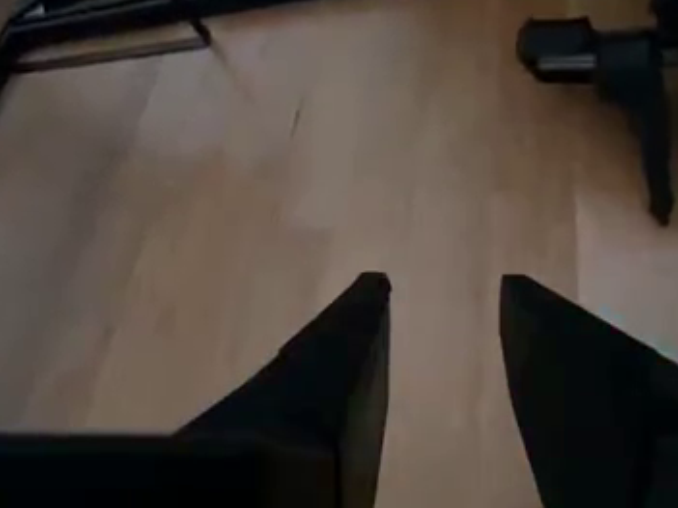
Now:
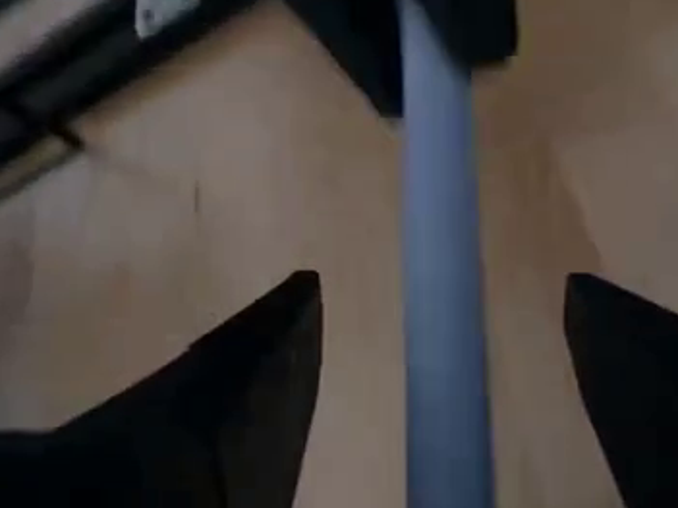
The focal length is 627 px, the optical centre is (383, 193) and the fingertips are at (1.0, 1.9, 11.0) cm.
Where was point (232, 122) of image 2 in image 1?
[344, 73]
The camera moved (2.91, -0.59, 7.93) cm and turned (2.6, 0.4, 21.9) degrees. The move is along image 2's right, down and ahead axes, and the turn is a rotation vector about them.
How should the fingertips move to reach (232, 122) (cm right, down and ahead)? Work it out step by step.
Match in image 1: (344, 73)
Lens distortion: small
Without the rotation = (344, 73) rotated by (-2.6, -0.4, -21.9) degrees = (304, 125)
Shift in x = 304 - 232 = 72 px
Pixels from centre = 304 - 383 = -79 px
Depth = (focal length * move right - pixels from centre * move ahead) / shift = (627 * 2.91 - (-79) * 7.93) / 72 = (1824.57 - (-626.47)) / 72 = 2451.04 / 72 = 34.0 cm
Right of the camera = (x - centre x) * depth / focal length = (232 - 383) * 34.0 / 627 = -8.2 cm
Down from the camera = (y - centre y) * depth / focal length = (122 - 193) * 34.0 / 627 = -3.9 cm
Offset = (right, down, depth) - fingertips = (-8.2, -3.9, 34.0) - (1.0, 1.9, 11.0) = (-9.2, -5.8, 23.0) cm
Between the fingers? no
